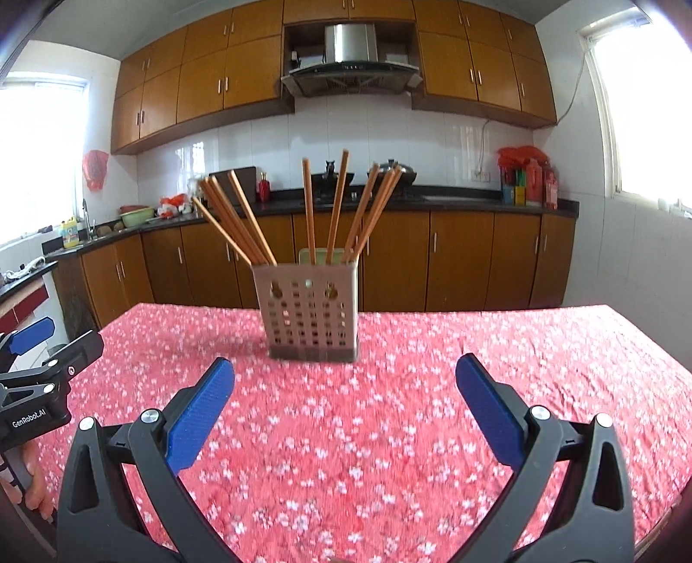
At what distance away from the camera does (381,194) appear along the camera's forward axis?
253mm

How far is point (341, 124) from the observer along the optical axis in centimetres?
173.0

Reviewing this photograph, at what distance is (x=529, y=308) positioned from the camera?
5.124ft

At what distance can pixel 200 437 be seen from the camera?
73mm

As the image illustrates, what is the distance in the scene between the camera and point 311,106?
1682 mm

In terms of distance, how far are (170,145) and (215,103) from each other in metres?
0.81

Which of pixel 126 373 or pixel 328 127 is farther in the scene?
pixel 328 127

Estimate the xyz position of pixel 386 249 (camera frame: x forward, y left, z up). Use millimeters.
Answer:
(1462, -224, 180)

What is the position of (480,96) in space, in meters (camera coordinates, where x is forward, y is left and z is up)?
(1.286, -0.895, 1.223)

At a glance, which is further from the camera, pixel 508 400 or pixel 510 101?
pixel 510 101

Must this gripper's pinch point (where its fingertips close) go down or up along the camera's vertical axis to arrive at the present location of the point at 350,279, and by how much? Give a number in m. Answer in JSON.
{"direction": "up", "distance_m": 0.039}

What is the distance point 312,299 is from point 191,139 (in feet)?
7.46

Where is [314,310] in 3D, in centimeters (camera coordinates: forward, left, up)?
(33.4, 3.9, -3.6)

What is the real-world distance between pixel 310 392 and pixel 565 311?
566 millimetres

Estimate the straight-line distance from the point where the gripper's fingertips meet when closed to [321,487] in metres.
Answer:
0.15

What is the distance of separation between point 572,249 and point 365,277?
153.6cm

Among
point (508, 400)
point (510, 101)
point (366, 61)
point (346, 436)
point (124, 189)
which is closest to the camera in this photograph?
point (508, 400)

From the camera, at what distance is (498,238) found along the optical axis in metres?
1.41

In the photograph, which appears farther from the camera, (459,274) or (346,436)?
(459,274)

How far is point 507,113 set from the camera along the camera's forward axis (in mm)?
1394

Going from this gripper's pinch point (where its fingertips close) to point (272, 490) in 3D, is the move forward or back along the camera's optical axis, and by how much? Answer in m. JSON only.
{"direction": "forward", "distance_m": 0.044}

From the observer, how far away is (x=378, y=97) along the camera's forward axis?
164.5cm

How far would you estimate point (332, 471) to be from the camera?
19.7cm

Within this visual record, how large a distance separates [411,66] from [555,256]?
5.110 feet

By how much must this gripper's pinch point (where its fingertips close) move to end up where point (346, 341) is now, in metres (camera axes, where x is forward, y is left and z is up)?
(0.221, 0.000, -0.043)

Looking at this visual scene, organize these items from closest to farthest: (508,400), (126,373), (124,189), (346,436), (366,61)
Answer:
(508,400), (346,436), (126,373), (366,61), (124,189)

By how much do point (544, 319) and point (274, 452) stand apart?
0.53m
